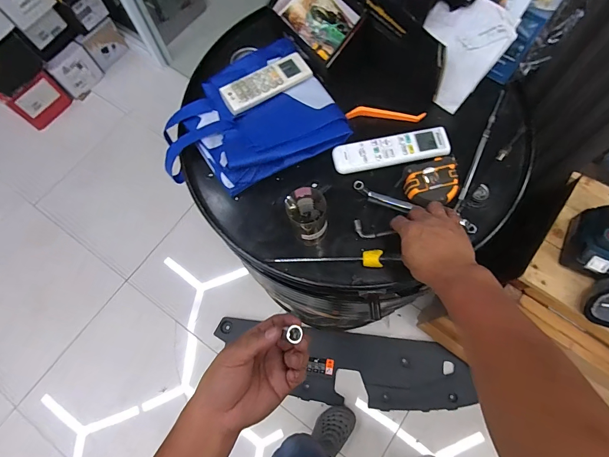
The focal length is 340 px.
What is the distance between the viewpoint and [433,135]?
21.42 inches

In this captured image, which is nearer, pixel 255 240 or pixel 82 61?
pixel 255 240

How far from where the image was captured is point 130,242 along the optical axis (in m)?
1.632

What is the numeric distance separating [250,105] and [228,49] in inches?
5.91

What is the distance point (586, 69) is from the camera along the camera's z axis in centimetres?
58.5

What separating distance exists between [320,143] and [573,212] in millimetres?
511

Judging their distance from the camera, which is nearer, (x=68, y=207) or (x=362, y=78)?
(x=362, y=78)

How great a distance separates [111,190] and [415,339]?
1.536 meters

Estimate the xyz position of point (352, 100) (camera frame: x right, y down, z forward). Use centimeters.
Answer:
(8.9, -23.4, 64.4)

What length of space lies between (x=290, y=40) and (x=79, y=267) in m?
1.482

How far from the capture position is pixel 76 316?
1573mm

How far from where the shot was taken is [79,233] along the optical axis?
5.131ft

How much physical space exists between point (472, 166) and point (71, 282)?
172.6cm

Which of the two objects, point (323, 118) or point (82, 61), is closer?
point (323, 118)

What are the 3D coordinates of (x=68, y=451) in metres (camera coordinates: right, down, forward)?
(-0.937, 0.889, 1.294)

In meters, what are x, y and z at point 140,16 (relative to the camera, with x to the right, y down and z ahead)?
(-0.725, -0.935, 1.597)

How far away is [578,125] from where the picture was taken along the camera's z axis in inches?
25.44

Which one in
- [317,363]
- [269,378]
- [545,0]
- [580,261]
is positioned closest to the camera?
[269,378]

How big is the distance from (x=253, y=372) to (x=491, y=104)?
1.842 ft

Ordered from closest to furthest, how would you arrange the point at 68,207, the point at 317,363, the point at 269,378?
the point at 269,378, the point at 317,363, the point at 68,207

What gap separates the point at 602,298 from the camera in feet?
1.815

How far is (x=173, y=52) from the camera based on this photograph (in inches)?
74.85

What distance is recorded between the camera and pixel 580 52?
57.6cm
